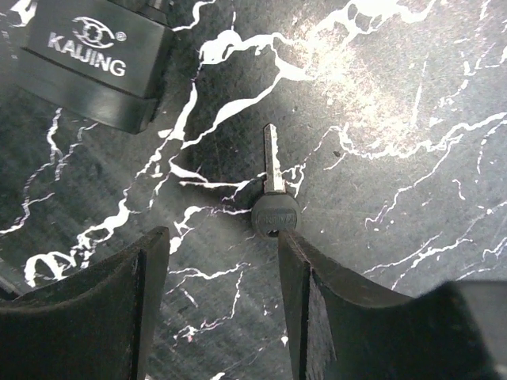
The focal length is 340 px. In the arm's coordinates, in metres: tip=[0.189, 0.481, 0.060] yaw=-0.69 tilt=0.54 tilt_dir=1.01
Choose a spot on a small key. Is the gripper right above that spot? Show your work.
Small key: pixel (275, 213)
Going straight down, the gripper lands at: (230, 201)
Error right in the picture ≈ 0.025 m
Error up in the picture ≈ -0.007 m
Picture right, in the arm's axes = (cos(yaw), sin(yaw)) = (cos(-0.69), sin(-0.69)) = (0.771, -0.637)
Picture up, in the arm's axes = (-sin(yaw), cos(yaw)) = (0.637, 0.771)
Move = error right * picture right + error up * picture up = 0.025 * (0.771, -0.637) + (-0.007) * (0.637, 0.771) = (0.015, -0.021) m
Target = tip + move = (0.189, 0.481) + (0.015, -0.021) = (0.204, 0.460) m
Distance to move = sqrt(0.015^2 + (-0.021)^2) = 0.026 m
Lined up (within 0.02 m)? 0.026 >= 0.02, so no
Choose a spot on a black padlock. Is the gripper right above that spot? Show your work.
Black padlock: pixel (93, 55)
Going straight down, the gripper lands at: (230, 201)
Error right in the picture ≈ -0.052 m
Error up in the picture ≈ 0.072 m
Picture right, in the arm's axes = (cos(yaw), sin(yaw)) = (cos(-0.69), sin(-0.69)) = (0.771, -0.637)
Picture up, in the arm's axes = (-sin(yaw), cos(yaw)) = (0.637, 0.771)
Move = error right * picture right + error up * picture up = -0.052 * (0.771, -0.637) + 0.072 * (0.637, 0.771) = (0.006, 0.089) m
Target = tip + move = (0.189, 0.481) + (0.006, 0.089) = (0.195, 0.570) m
Distance to move = sqrt(0.006^2 + 0.089^2) = 0.089 m
Lined up (within 0.02 m)? 0.089 >= 0.02, so no
